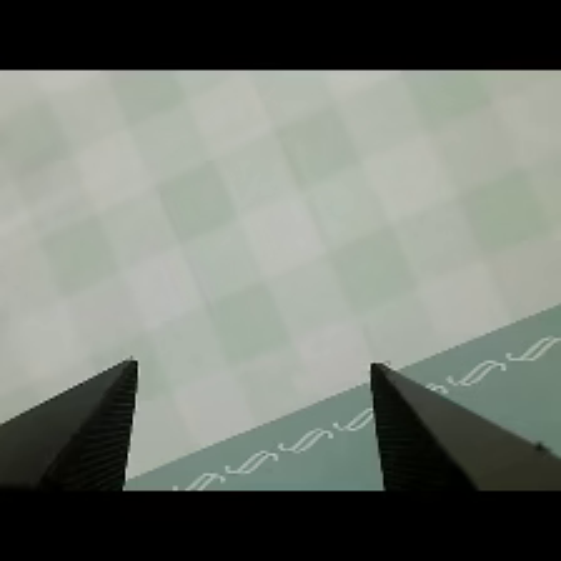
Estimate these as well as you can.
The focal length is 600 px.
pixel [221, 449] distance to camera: 35 cm
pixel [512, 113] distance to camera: 33 cm
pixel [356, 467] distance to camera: 34 cm
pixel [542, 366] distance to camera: 33 cm
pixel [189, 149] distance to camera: 35 cm
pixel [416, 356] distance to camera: 34 cm
